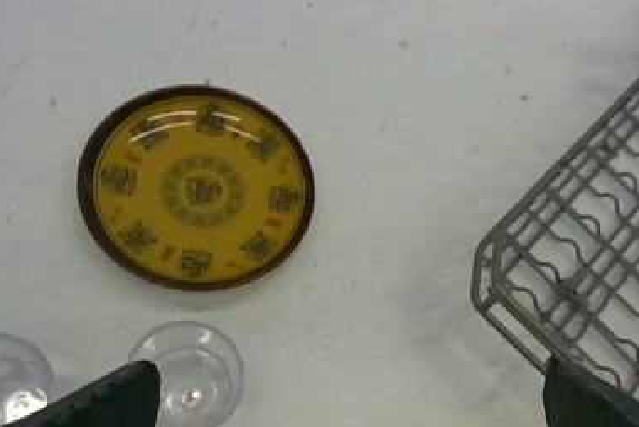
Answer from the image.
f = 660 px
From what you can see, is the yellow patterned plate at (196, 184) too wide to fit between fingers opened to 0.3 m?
no
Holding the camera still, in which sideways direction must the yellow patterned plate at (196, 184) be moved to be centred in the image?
right
